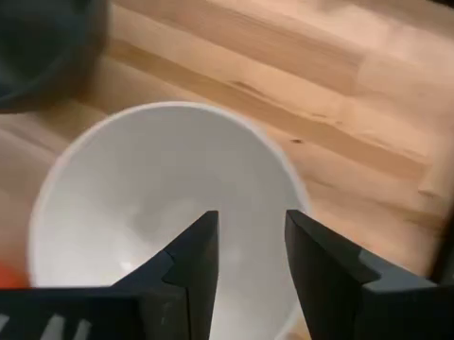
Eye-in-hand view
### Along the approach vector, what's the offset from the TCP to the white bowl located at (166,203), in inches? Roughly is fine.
4 inches

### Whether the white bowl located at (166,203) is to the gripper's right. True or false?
false

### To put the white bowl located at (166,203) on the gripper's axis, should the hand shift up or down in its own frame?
down

